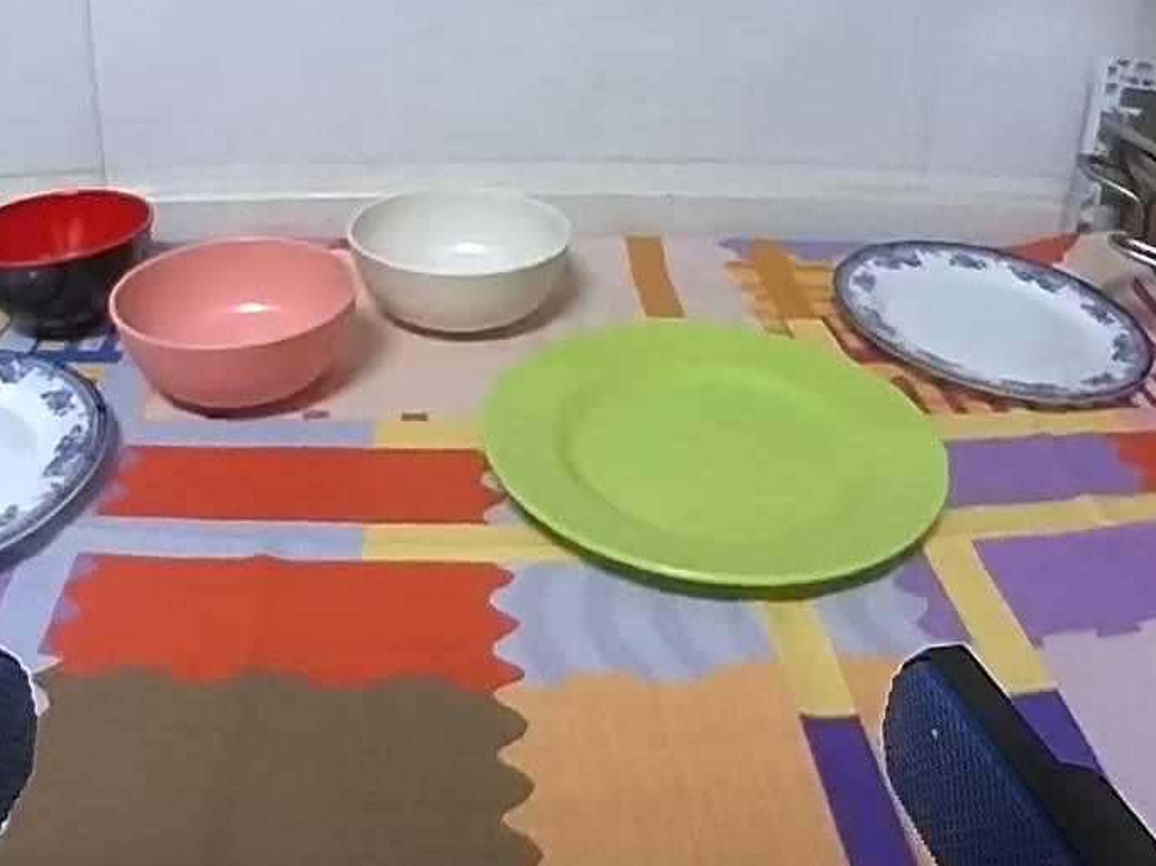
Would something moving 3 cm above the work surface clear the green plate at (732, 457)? Yes.
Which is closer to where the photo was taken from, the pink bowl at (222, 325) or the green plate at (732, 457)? The green plate.
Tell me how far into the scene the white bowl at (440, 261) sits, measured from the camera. 62.0 cm.
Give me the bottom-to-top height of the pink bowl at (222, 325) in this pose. 5.1 cm.
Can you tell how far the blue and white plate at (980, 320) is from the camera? 59.0 cm.
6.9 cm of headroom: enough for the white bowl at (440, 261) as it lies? Yes.
